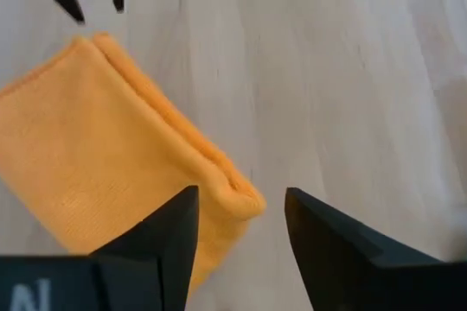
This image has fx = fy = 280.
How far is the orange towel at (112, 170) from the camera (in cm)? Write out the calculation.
Physical size ~ 10.3 cm
Edges: (50, 232), (176, 109)
Size in the image = sqrt((176 - 50)**2 + (232 - 109)**2) = 176 px
Depth = focal length * physical size / size in the image = 280 * 10.3 / 176 = 16.4 cm
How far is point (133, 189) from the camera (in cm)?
17.3
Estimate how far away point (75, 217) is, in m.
0.16
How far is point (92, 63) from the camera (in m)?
0.17
